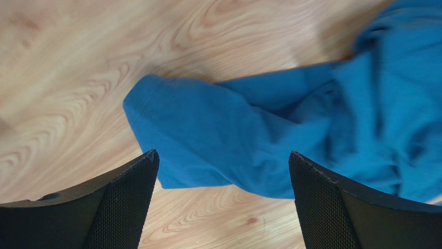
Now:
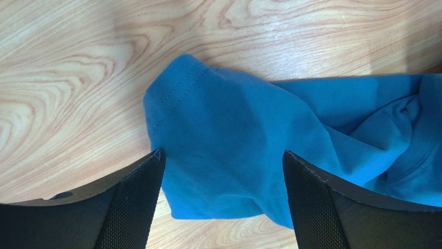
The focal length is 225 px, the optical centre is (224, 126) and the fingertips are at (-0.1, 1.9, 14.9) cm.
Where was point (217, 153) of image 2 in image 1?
[176, 135]
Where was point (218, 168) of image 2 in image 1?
[180, 147]
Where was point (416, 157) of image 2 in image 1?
[338, 128]
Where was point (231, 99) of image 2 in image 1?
[179, 98]
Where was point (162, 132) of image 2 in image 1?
[139, 127]
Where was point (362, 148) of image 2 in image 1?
[284, 124]
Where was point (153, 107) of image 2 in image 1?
[129, 111]
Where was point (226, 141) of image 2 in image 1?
[180, 127]
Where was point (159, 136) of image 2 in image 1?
[138, 130]
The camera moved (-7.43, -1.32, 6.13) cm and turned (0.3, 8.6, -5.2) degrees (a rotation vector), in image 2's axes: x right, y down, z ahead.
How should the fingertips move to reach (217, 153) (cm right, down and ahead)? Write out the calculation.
Match in image 1: (176, 135)
Lens distortion: small
Corrected for the turn = (176, 135) rotated by (-0.3, -8.6, 5.2) degrees = (139, 130)
Shift in x = 139 - 217 = -78 px
Pixels from centre = 139 - 224 = -85 px
Depth = (focal length * move right - pixels from centre * move ahead) / shift = (225 * (-7.43) - (-85) * 6.13) / (-78) = (-1671.75 - (-521.05)) / (-78) = -1150.7 / (-78) = 14.8 cm
Right of the camera = (x - centre x) * depth / focal length = (217 - 224) * 14.8 / 225 = -0.5 cm
Down from the camera = (y - centre y) * depth / focal length = (153 - 126) * 14.8 / 225 = 1.8 cm
Offset = (right, down, depth) - fingertips = (-0.5, 1.8, 14.8) - (-0.1, 1.9, 14.9) = (-0.4, -0.1, -0.1) cm
Between the fingers? yes
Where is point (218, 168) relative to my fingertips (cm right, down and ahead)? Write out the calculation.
Match in image 1: (180, 147)
Lens distortion: small
Corrected for the turn = (180, 147) rotated by (-0.3, -8.6, 5.2) degrees = (142, 143)
Shift in x = 142 - 218 = -76 px
Pixels from centre = 142 - 224 = -82 px
Depth = (focal length * move right - pixels from centre * move ahead) / shift = (225 * (-7.43) - (-82) * 6.13) / (-76) = (-1671.75 - (-502.66)) / (-76) = -1169.09 / (-76) = 15.4 cm
Right of the camera = (x - centre x) * depth / focal length = (218 - 224) * 15.4 / 225 = -0.4 cm
Down from the camera = (y - centre y) * depth / focal length = (168 - 126) * 15.4 / 225 = 2.9 cm
Offset = (right, down, depth) - fingertips = (-0.4, 2.9, 15.4) - (-0.1, 1.9, 14.9) = (-0.3, 1.0, 0.5) cm
Between the fingers? yes
